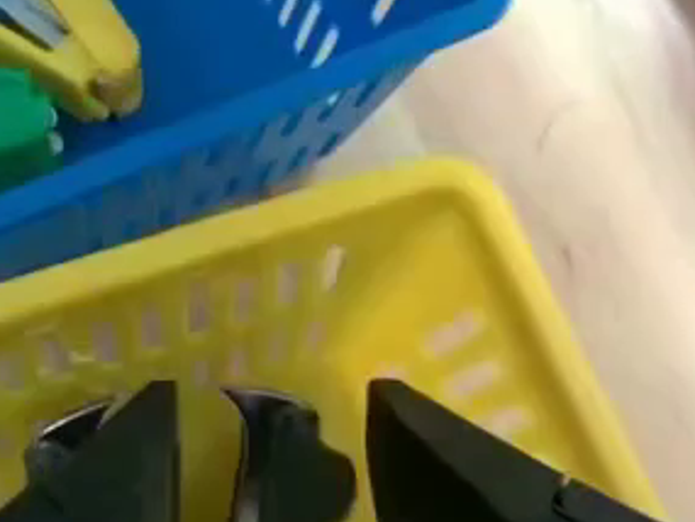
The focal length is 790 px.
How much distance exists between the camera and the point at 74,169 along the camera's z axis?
101 millimetres

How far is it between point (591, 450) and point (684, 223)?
9.6 cm

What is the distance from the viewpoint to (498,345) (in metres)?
0.115

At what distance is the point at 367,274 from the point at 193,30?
83 mm

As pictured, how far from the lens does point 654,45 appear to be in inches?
7.95

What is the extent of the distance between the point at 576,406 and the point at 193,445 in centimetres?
6.8

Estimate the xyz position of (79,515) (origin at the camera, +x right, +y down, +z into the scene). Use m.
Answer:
(-0.023, 0.022, 0.065)

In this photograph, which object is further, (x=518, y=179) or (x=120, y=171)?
(x=518, y=179)

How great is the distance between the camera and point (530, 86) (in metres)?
0.191

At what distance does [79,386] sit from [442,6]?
0.271ft

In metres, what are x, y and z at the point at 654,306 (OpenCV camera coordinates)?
(0.062, 0.010, 0.177)

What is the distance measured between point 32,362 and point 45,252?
1.9 centimetres

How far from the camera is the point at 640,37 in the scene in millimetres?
202

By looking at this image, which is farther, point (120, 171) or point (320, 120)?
point (320, 120)

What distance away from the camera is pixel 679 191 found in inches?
7.41

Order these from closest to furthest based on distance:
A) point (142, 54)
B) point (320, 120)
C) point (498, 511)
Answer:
1. point (498, 511)
2. point (320, 120)
3. point (142, 54)

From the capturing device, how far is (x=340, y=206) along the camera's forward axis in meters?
0.105

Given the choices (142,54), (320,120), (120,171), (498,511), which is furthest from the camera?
(142,54)

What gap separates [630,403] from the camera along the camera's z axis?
0.550 ft

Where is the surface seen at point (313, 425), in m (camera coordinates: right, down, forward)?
(-0.006, 0.026, 0.125)

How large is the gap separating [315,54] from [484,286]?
0.074 m

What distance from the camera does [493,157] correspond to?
18.2 centimetres

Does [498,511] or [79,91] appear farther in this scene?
[79,91]
